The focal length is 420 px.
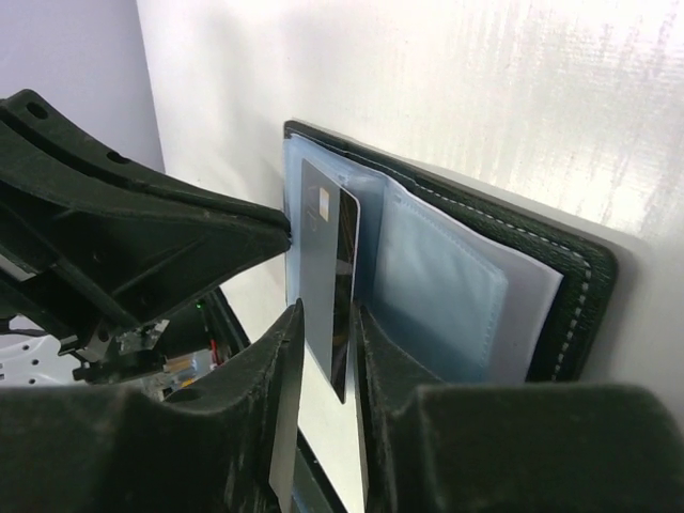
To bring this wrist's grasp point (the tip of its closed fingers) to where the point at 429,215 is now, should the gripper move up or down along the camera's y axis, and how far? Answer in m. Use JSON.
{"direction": "up", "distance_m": 0.032}

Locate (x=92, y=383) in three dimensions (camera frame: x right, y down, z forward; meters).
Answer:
(-0.261, 0.129, 0.430)

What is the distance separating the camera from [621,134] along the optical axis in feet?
0.24

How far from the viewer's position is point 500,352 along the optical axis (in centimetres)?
10.4

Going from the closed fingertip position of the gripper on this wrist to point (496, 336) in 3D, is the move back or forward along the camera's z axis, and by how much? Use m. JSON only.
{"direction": "back", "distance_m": 0.045}

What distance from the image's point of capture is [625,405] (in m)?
0.03

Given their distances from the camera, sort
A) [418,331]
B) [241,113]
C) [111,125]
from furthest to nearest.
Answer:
1. [111,125]
2. [241,113]
3. [418,331]

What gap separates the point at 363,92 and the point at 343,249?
53 mm

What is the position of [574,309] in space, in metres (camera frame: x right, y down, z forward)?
(0.047, 0.010, 0.086)

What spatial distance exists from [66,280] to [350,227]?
12.2 centimetres

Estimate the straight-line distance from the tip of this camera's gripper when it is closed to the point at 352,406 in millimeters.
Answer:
80

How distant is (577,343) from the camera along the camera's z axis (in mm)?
87

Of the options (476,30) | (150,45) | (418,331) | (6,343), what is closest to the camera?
(476,30)

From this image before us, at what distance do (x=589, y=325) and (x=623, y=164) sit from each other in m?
0.03

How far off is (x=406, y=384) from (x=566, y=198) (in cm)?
5.0

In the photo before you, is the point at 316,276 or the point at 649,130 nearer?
the point at 649,130

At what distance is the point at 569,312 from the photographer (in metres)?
0.09

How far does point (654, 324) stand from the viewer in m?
0.08

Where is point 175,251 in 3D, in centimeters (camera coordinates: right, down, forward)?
(-7.1, -0.3, 17.6)

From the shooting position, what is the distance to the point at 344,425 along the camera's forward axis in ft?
0.73

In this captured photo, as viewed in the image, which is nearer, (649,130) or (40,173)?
(649,130)

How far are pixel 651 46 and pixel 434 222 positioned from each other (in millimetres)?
58

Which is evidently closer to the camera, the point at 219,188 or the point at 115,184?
the point at 115,184

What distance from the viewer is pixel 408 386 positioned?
79 mm

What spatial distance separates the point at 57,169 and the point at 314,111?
99mm

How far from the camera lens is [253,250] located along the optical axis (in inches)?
7.39

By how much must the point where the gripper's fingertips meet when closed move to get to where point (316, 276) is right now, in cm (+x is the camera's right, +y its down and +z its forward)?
(-0.5, -1.3, 2.0)
